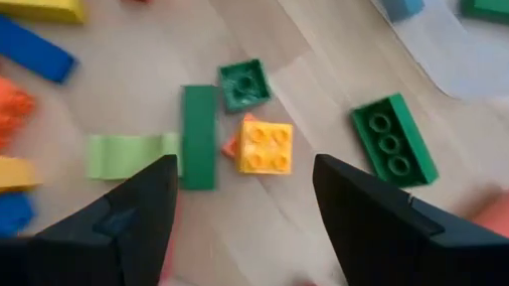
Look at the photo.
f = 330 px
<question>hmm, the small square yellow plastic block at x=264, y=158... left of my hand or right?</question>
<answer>right</answer>
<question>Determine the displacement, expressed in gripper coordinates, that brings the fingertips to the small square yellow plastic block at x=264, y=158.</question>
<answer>1.6 cm to the right / 4.1 cm down / 8.7 cm forward</answer>
